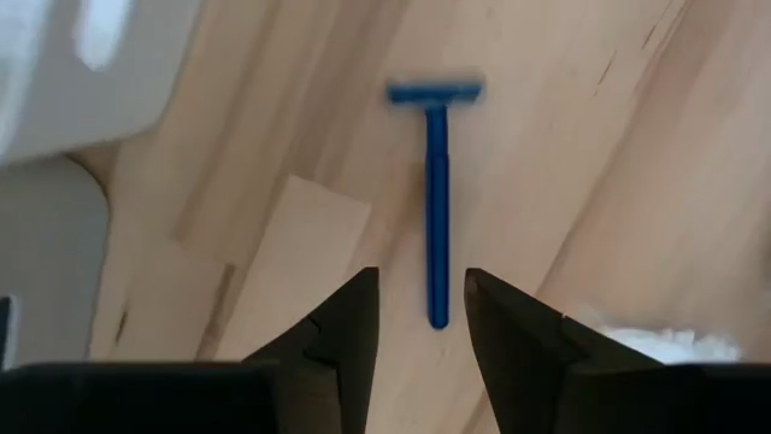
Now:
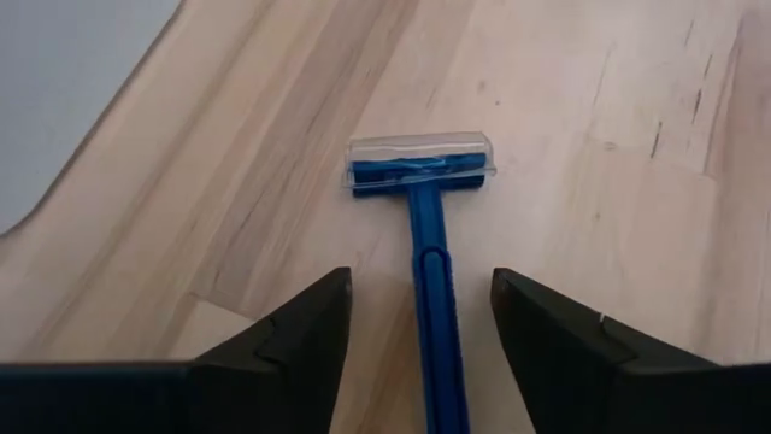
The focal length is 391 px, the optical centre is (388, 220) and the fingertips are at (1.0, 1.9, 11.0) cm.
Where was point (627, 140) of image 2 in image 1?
[588, 64]
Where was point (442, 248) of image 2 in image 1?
[445, 153]
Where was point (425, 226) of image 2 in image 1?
[436, 137]
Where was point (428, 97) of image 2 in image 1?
[448, 14]
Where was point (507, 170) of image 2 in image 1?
[498, 86]
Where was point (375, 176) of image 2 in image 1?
[405, 98]
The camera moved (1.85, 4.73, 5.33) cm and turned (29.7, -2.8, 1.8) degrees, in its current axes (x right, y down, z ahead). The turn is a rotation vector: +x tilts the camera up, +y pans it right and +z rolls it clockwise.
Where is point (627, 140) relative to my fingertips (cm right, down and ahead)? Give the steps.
In image 1: (588, 64)
Lens distortion: small
With the camera's turn undone = (588, 64) rotated by (-29.7, 2.8, -1.8) degrees = (597, 267)
Disparity in y = 267 - 140 = 127 px
Pixels from centre = 267 - 220 = 47 px
Depth = (focal length * move down - pixels from centre * move ahead) / disparity = (391 * 4.73 - 47 * 5.33) / 127 = (1849.43 - 250.51) / 127 = 1598.92 / 127 = 12.6 cm
Right of the camera = (x - centre x) * depth / focal length = (627 - 388) * 12.6 / 391 = 7.7 cm
Down from the camera = (y - centre y) * depth / focal length = (140 - 220) * 12.6 / 391 = -2.6 cm
Offset = (right, down, depth) - fingertips = (7.7, -2.6, 12.6) - (1.0, 1.9, 11.0) = (6.7, -4.5, 1.6) cm
Would closing now pinch that exact spot? no
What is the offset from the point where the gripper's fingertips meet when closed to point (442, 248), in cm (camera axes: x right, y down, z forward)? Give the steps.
In image 1: (445, 153)
Lens distortion: small
With the camera's turn undone = (445, 153) rotated by (-29.7, 2.8, -1.8) degrees = (469, 360)
Disparity in y = 360 - 248 = 112 px
Pixels from centre = 360 - 220 = 140 px
Depth = (focal length * move down - pixels from centre * move ahead) / disparity = (391 * 4.73 - 140 * 5.33) / 112 = (1849.43 - 746.2) / 112 = 1103.23 / 112 = 9.9 cm
Right of the camera = (x - centre x) * depth / focal length = (442 - 388) * 9.9 / 391 = 1.4 cm
Down from the camera = (y - centre y) * depth / focal length = (248 - 220) * 9.9 / 391 = 0.7 cm
Offset = (right, down, depth) - fingertips = (1.4, 0.7, 9.9) - (1.0, 1.9, 11.0) = (0.4, -1.2, -1.1) cm
Would closing now pinch that exact spot? maybe
